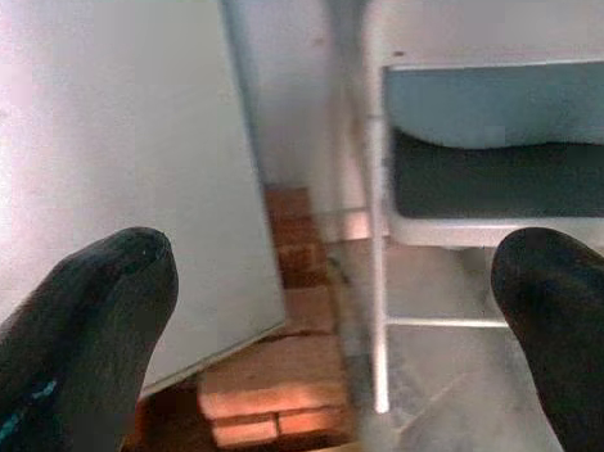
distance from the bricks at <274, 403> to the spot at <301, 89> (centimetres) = 58.2
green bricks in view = no
